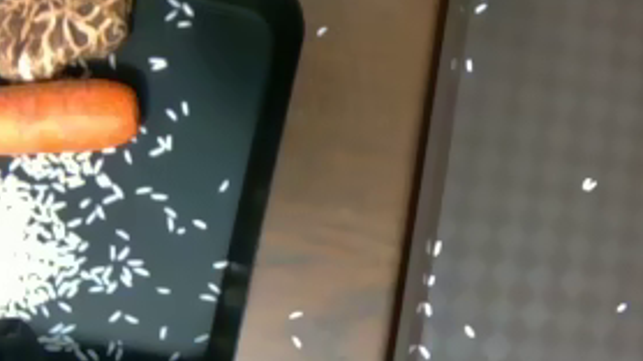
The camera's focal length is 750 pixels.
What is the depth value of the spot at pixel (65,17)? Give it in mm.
Approximately 311mm
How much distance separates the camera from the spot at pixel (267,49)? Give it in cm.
Approximately 34cm
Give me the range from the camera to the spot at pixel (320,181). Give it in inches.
Approximately 14in
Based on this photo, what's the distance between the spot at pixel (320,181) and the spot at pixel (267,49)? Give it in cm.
Approximately 7cm
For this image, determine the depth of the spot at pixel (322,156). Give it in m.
Approximately 0.35m
